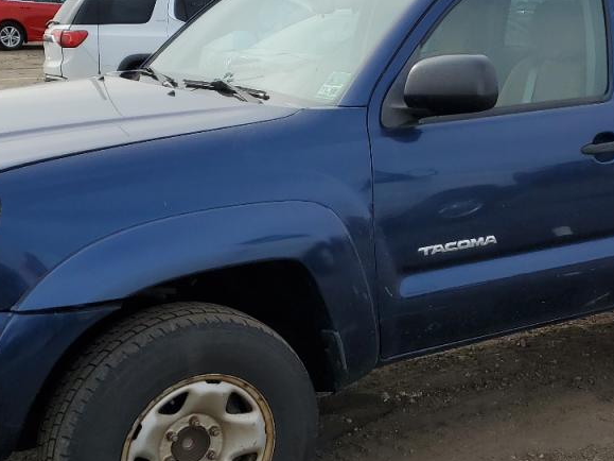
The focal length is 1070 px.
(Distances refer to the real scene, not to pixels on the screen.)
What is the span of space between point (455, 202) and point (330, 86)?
558 mm

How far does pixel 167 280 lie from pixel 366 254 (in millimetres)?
664

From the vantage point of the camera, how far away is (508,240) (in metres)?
3.65

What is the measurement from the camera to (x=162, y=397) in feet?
10.0

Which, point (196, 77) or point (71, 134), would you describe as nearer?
point (71, 134)

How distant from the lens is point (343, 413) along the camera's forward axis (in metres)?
4.44

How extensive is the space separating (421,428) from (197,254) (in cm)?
162

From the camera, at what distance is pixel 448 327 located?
143 inches

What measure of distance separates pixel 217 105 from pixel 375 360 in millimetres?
981

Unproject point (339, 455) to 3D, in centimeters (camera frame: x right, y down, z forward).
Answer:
(13, 85, 406)

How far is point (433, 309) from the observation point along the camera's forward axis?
11.7 feet

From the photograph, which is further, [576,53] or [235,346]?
[576,53]

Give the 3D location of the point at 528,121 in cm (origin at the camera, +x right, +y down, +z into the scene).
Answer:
(77, -38, 368)

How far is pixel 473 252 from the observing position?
3.60 metres

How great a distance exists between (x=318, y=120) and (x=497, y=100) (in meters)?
0.63

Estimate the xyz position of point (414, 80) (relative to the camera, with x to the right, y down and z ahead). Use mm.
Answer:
(332, -463, 3309)

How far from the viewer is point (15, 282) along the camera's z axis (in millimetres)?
2886

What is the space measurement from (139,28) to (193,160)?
479 inches

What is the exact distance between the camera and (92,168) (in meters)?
3.03

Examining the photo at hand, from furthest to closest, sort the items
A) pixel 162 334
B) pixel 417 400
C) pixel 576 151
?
pixel 417 400 > pixel 576 151 > pixel 162 334

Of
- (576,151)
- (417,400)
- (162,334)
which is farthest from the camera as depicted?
(417,400)

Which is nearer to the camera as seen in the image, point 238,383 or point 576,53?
point 238,383

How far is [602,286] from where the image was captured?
393 cm
